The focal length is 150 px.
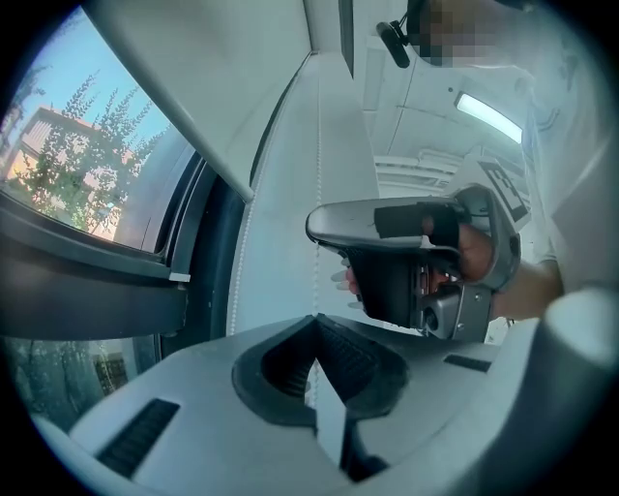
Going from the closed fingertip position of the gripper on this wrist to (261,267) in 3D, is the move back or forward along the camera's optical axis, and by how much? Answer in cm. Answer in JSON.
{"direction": "forward", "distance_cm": 10.3}

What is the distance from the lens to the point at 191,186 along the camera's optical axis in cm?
17.2

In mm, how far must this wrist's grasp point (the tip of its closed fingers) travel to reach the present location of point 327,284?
83

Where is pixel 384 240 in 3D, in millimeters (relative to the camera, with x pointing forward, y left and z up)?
(76, -41, 3)

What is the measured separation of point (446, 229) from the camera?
0.211ft

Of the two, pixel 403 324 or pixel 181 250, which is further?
pixel 181 250

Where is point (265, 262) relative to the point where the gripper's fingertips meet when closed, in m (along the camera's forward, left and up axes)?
(0.104, 0.076, 0.030)

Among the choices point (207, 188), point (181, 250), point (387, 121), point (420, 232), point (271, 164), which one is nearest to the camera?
point (420, 232)

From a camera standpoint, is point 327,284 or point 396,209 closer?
point 396,209

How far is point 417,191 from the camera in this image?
1.722 m

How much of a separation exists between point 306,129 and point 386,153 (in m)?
1.965

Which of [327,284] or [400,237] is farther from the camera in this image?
[327,284]

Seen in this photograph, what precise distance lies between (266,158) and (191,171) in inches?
5.81

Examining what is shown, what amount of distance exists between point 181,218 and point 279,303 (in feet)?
0.592

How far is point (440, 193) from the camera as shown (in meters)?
1.665

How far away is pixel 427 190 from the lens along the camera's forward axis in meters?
1.699

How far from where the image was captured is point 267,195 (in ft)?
0.799

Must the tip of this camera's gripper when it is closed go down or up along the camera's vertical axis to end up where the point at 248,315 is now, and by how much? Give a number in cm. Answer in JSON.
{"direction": "down", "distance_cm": 5.0}

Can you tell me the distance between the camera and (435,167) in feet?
4.269

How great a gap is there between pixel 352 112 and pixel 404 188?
197.0cm

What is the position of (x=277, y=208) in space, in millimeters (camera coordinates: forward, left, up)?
(233, 56, 63)

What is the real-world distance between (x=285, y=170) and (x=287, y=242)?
0.140 metres

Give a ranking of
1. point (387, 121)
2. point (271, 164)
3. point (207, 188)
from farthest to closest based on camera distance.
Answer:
1. point (387, 121)
2. point (271, 164)
3. point (207, 188)

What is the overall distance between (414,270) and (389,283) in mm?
20

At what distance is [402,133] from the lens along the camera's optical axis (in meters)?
1.291

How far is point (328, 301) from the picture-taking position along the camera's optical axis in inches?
7.30

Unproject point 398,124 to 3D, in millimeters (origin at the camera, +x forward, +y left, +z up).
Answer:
(1203, -985, 1371)
